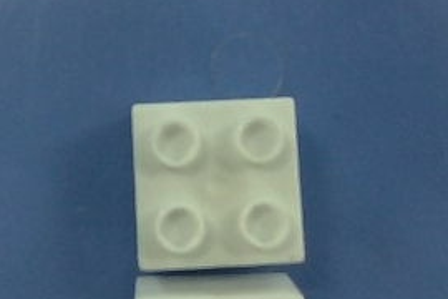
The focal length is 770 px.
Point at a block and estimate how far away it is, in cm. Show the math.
Location: (218, 190)
Endpoints: (213, 102), (221, 266)
Span in the image = sqrt((221 - 213)**2 + (266 - 102)**2) = 164 px
Real span ~ 3.1 cm
Distance = focal length * real span / span in the image = 770 * 3.1 / 164 = 14.6 cm
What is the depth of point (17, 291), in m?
0.163
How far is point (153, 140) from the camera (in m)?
0.146
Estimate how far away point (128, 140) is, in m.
0.167
